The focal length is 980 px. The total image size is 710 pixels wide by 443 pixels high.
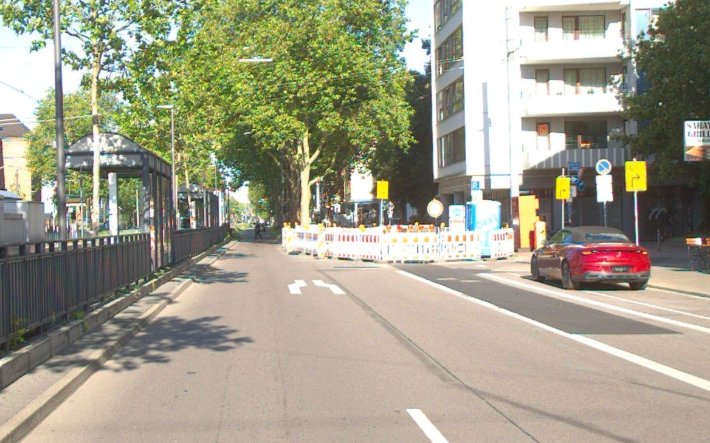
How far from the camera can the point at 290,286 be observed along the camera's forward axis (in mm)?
22820

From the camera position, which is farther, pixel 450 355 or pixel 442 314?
pixel 442 314

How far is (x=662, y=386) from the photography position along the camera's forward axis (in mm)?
9497

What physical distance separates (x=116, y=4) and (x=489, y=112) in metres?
40.9

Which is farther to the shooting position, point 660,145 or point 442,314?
point 660,145

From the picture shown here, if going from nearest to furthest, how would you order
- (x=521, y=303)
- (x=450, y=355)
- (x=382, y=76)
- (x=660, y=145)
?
(x=450, y=355)
(x=521, y=303)
(x=660, y=145)
(x=382, y=76)

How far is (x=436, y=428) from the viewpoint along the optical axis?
7.50 meters

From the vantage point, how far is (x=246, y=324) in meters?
14.4

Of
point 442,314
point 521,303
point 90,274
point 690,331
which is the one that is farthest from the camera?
point 521,303

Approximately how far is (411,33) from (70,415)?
59282mm

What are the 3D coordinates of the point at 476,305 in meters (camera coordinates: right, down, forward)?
(2.22, 1.47, 18.28)

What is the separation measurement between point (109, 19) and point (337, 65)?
4480 centimetres

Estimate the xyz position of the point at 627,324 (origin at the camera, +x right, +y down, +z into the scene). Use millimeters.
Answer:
(4061, 1480, 15074)

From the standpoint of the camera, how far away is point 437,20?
6328 cm

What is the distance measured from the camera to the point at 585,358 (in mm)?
11433

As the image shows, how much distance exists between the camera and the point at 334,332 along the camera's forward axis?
13.6 meters

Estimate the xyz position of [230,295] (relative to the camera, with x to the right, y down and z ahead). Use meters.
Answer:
(-2.56, 1.45, 19.98)

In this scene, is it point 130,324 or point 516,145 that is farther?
point 516,145

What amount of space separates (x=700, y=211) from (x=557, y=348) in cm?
4654

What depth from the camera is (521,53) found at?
54163 mm

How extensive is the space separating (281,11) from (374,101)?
7826mm

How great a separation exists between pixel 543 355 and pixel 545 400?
2877 millimetres

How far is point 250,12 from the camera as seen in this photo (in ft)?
211
